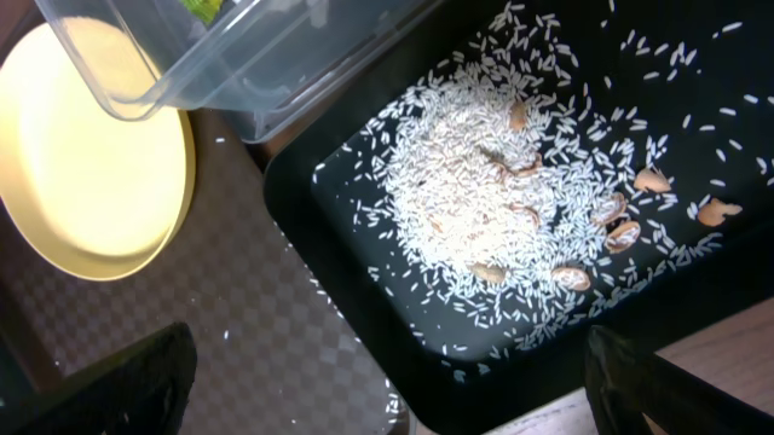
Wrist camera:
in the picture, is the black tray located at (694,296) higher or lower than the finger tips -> higher
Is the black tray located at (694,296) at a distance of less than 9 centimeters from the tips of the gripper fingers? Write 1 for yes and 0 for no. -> 0
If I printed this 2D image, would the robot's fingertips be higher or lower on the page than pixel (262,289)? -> lower
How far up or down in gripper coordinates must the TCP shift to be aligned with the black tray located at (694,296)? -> 4.2 centimeters down
